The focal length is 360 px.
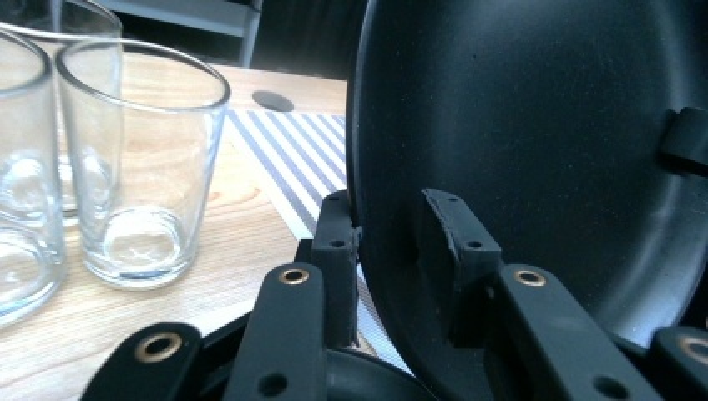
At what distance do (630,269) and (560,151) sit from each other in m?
0.071

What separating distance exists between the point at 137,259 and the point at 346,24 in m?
2.470

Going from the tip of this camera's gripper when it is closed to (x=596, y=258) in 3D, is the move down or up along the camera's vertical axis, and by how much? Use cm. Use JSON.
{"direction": "down", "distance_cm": 1.9}

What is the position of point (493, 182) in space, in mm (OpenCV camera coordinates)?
(55, -8, 145)

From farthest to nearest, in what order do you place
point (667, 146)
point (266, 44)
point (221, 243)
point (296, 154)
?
point (266, 44) → point (296, 154) → point (221, 243) → point (667, 146)

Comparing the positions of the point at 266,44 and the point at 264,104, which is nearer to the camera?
the point at 264,104

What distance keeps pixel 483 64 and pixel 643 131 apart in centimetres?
10.6

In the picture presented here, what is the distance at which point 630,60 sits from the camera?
0.551ft

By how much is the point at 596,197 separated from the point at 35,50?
240 millimetres

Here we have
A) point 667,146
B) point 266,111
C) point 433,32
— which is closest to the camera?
point 433,32

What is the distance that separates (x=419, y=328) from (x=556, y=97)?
0.119m

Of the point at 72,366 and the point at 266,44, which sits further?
the point at 266,44

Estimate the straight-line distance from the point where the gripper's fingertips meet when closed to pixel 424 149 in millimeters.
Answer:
29

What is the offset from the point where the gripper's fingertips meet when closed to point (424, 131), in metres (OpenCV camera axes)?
(0.013, -0.030, 0.004)

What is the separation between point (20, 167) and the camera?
123 mm

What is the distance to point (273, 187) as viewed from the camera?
11.85 inches

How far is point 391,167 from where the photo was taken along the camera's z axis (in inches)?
4.16

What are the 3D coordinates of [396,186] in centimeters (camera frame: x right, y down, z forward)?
(1.2, -0.5, 10.8)

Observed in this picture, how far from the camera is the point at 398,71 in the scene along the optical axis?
3.92 inches

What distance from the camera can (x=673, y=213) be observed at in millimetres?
179

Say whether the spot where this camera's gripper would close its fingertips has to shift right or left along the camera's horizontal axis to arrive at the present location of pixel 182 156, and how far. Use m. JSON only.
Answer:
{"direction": "left", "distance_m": 0.083}

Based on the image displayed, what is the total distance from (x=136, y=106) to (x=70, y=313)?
111mm

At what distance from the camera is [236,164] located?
1.007 feet

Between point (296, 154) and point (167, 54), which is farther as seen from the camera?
point (296, 154)

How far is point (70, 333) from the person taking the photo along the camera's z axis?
16.4 centimetres

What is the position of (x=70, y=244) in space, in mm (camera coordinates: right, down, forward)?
(-153, 23, 194)

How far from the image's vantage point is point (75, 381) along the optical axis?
151 mm
